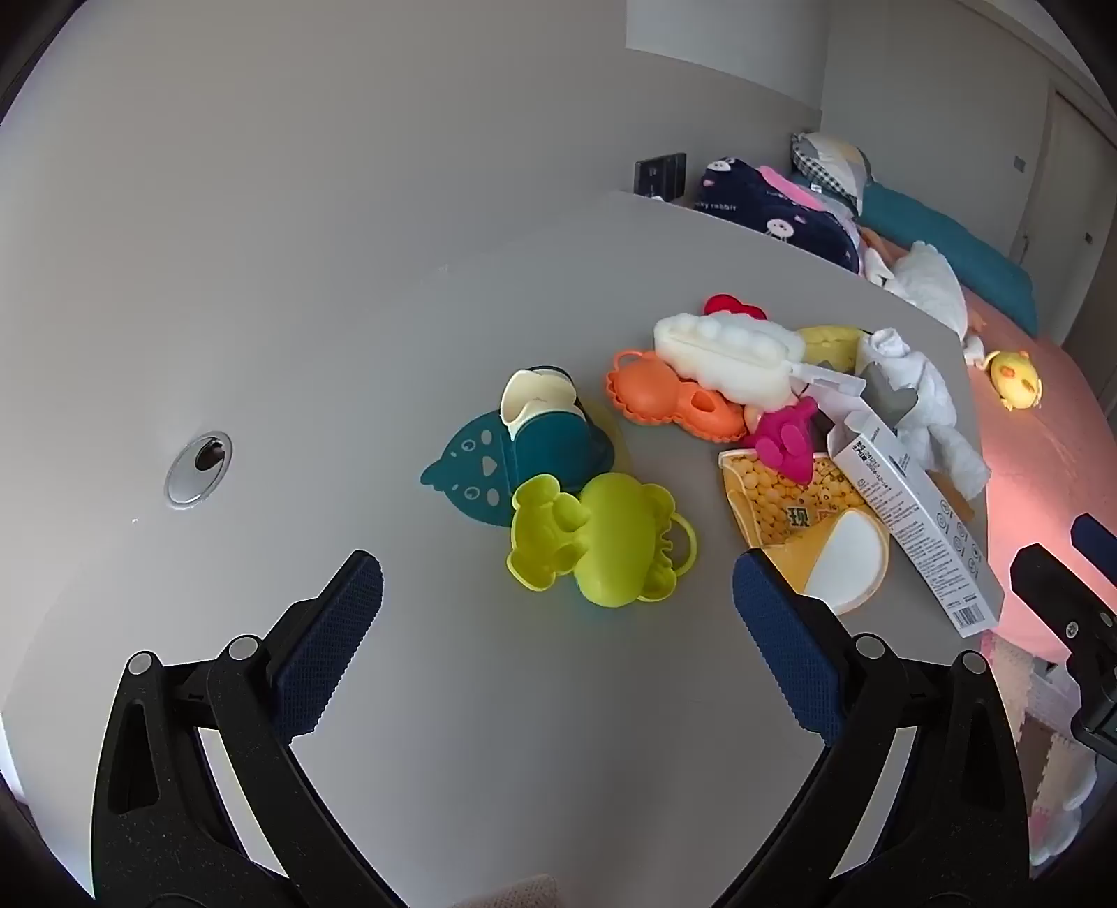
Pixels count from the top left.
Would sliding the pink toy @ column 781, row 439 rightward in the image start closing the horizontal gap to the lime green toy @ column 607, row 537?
no
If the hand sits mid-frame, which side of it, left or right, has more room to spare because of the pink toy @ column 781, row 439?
left
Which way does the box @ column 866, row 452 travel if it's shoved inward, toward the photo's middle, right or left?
left
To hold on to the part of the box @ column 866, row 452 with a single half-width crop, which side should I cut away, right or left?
left
